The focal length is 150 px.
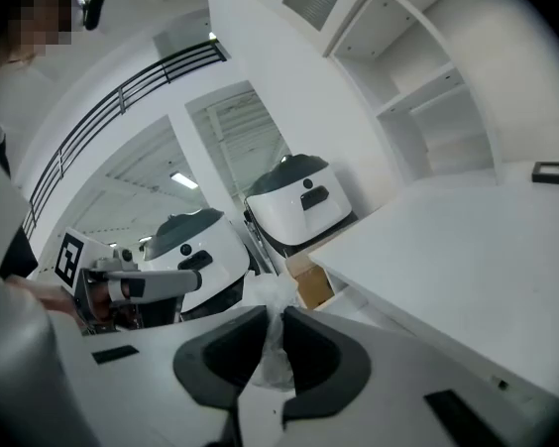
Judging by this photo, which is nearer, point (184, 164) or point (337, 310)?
point (337, 310)

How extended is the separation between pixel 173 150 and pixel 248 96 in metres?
1.534

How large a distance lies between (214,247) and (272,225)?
0.311 metres

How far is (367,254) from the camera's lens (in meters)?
0.229

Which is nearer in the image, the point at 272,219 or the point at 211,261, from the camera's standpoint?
the point at 211,261

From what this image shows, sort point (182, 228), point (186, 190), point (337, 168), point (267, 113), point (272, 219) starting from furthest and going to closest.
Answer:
point (186, 190)
point (267, 113)
point (337, 168)
point (272, 219)
point (182, 228)

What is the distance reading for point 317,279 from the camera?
458 millimetres

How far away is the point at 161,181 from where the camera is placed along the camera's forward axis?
2740 millimetres

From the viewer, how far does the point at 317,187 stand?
746 millimetres

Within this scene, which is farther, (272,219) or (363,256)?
(272,219)

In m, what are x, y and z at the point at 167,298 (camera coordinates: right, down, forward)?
(-0.119, 0.078, 0.124)

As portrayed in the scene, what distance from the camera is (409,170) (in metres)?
0.374

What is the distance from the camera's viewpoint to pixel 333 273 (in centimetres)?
24.2

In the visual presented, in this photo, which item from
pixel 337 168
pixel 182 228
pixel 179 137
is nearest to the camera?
pixel 182 228

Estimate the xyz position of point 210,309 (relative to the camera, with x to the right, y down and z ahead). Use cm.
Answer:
(-33.2, 41.2, 61.4)

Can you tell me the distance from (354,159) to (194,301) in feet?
3.766

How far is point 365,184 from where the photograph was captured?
0.822 metres

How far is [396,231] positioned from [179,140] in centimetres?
184.3

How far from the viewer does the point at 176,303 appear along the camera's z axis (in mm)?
140

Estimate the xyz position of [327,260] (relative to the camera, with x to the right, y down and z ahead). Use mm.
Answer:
(94, 71, 277)

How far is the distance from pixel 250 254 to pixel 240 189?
15.035ft

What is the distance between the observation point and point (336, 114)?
0.721 m

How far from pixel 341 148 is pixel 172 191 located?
4.189m
